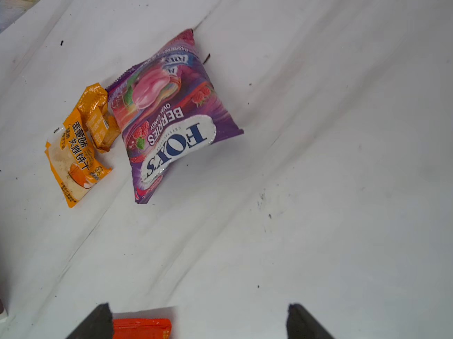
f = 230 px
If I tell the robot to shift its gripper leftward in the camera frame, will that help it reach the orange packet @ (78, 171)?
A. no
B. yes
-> B.
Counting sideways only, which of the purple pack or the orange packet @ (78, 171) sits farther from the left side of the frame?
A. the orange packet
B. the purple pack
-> B.
